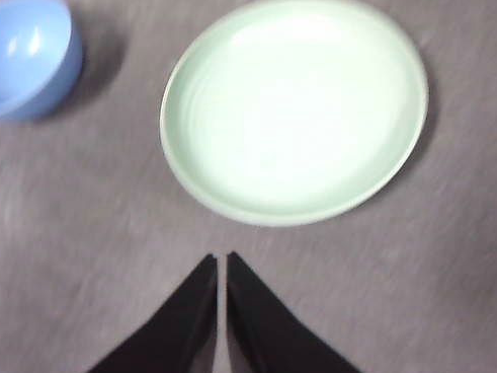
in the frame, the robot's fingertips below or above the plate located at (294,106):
below
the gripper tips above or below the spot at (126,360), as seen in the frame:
above
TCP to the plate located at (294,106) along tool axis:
25.7 centimeters
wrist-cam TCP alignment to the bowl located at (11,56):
21.1 centimeters to the left / 0.1 centimeters up
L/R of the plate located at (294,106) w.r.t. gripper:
right
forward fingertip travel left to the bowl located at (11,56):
36.8 centimeters
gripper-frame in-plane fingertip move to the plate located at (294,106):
6.0 centimeters to the right / 2.3 centimeters down
